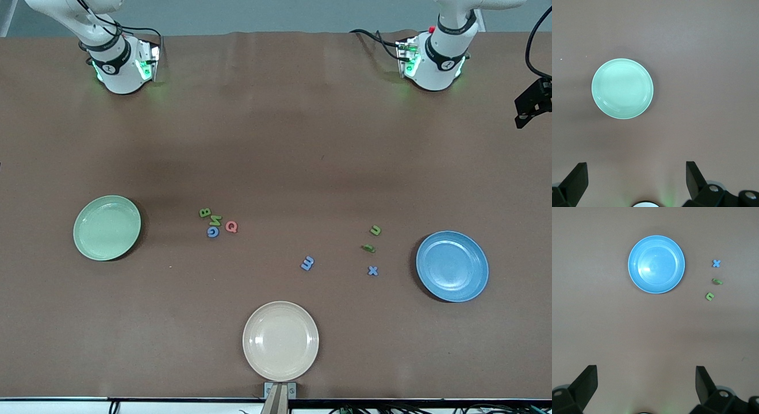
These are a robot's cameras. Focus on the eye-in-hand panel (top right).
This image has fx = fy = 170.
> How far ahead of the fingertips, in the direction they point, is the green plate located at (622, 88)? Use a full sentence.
Moving straight along its axis, the tool tip reaches the level of the green plate located at (622, 88) after 40.3 centimetres.
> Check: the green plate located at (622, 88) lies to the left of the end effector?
yes
